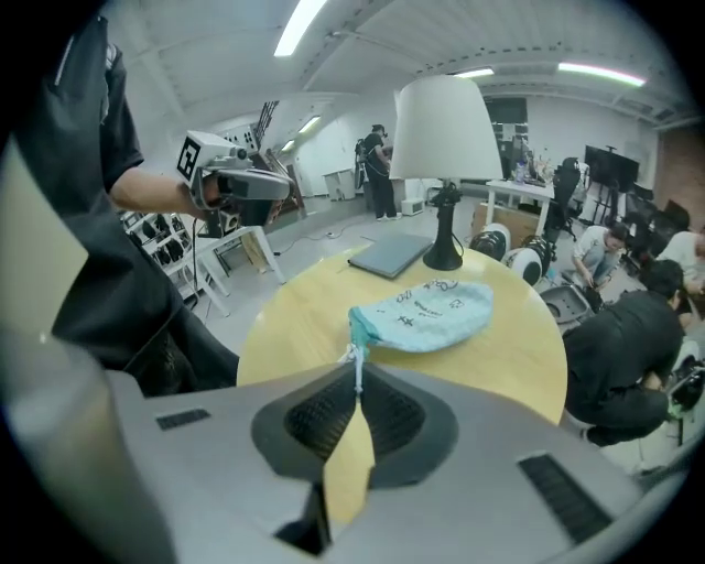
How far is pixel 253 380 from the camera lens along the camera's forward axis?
0.749ft

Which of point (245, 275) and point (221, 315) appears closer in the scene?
point (221, 315)

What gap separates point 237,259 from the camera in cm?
245.9

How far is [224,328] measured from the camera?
1.378 metres

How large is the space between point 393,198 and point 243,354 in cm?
329.1

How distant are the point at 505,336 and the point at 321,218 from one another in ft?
11.282

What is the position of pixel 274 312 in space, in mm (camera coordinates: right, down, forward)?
(-193, 73, 356)

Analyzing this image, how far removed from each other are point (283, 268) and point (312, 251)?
52.4cm

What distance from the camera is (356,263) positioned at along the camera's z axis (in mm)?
441

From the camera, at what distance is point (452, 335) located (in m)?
0.204

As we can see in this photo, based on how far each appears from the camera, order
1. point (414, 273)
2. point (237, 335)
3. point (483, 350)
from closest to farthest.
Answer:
1. point (483, 350)
2. point (414, 273)
3. point (237, 335)

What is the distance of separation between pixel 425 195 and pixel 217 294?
4.268 metres

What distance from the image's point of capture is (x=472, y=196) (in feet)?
12.234

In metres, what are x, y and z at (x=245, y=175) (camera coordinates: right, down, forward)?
(-0.148, -0.137, 0.171)

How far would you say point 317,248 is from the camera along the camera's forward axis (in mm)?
2618

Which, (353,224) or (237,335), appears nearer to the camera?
(237,335)

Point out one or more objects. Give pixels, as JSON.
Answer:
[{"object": "thin white pull cord", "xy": [357, 364]}]

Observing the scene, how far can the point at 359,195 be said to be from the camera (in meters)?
3.853
